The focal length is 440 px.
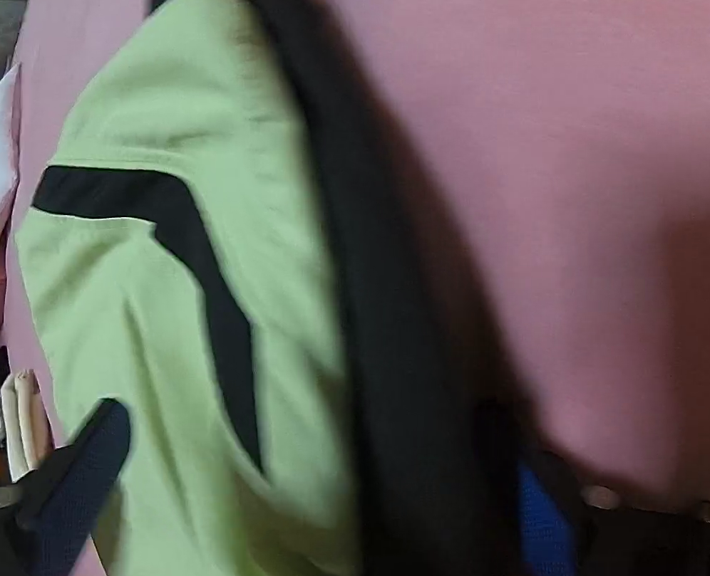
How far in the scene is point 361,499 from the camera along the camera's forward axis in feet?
0.309

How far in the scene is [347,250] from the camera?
0.310ft

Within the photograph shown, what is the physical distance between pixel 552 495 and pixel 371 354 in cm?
4.8

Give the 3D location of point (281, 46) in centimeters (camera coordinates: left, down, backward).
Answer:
(1.7, -6.3, -10.1)

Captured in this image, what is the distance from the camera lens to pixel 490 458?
0.291ft

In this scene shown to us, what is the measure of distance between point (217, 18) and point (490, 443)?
4.96 inches

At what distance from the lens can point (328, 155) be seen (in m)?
0.096

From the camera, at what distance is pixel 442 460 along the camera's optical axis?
0.084 m

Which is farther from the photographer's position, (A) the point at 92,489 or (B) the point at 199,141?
(B) the point at 199,141

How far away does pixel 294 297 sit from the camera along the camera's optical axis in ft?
0.308

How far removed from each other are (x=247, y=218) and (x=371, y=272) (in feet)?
0.108

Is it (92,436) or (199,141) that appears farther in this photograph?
(199,141)

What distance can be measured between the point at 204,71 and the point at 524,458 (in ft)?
0.407

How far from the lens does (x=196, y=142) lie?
0.119m

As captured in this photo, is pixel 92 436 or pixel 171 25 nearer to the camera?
pixel 92 436

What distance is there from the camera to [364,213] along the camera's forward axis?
9.4 centimetres

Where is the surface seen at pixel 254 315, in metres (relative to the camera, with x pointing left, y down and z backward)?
(0.023, 0.006, -0.098)

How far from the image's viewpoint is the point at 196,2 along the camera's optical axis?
10.2 centimetres

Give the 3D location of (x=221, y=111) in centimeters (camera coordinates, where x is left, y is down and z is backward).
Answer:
(3.4, -4.7, -10.5)

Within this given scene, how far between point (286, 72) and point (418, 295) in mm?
63
